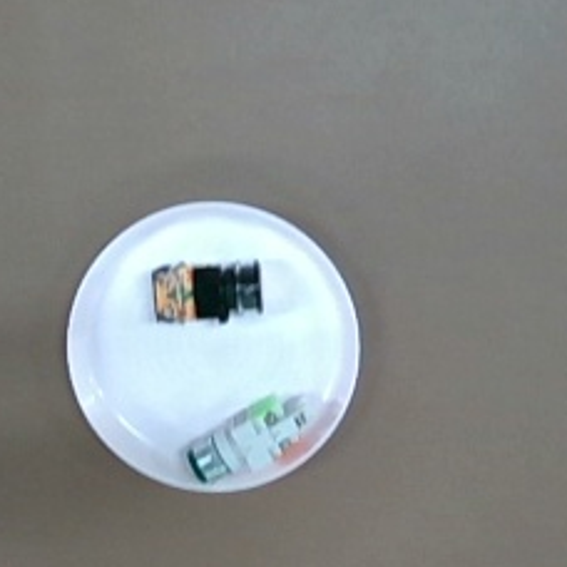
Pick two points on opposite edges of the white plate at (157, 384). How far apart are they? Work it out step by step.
Real size: about 18.5 cm
Edges: (68, 346), (359, 346)
Size in the image = 359 - 68 = 291 px
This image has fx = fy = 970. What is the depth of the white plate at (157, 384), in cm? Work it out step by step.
Depth = focal length * real size / size in the image = 970 * 18.5 / 291 = 61.7 cm
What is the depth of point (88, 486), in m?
0.639
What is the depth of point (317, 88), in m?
0.604
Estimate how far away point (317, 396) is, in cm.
61.9
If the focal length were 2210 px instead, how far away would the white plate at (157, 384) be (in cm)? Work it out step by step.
Depth = focal length * real size / size in the image = 2210 * 18.5 / 291 = 140.5 cm
